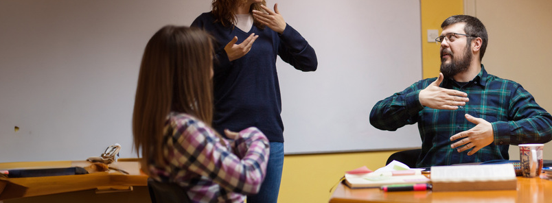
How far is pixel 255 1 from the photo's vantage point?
2431 mm

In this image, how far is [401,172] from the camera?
175 cm

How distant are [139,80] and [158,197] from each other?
0.31m

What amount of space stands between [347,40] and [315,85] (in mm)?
349

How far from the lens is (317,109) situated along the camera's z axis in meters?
3.44

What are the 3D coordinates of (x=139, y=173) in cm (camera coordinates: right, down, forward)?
(-55, 29, 228)

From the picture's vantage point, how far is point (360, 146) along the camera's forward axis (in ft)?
11.7

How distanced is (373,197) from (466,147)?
81 centimetres

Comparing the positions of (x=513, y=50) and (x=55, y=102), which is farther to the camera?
(x=513, y=50)

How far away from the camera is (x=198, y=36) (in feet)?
4.99

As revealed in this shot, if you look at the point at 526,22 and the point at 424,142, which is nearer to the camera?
the point at 424,142

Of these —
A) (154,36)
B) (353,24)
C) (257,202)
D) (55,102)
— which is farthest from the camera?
(353,24)

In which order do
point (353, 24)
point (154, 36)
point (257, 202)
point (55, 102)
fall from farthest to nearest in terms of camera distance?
point (353, 24)
point (55, 102)
point (257, 202)
point (154, 36)

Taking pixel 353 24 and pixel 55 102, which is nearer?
pixel 55 102

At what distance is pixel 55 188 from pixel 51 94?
841 mm

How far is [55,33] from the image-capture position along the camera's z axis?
289 centimetres

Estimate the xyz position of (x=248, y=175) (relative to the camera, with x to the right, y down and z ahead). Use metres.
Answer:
(-0.07, 0.18, 1.39)

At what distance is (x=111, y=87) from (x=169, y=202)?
178cm

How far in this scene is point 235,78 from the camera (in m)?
2.32

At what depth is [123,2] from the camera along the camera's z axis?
303cm

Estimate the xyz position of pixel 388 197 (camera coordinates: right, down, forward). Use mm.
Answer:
(271, 235, 1451)

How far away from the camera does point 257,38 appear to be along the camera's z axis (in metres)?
2.40

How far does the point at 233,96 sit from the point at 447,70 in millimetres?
896
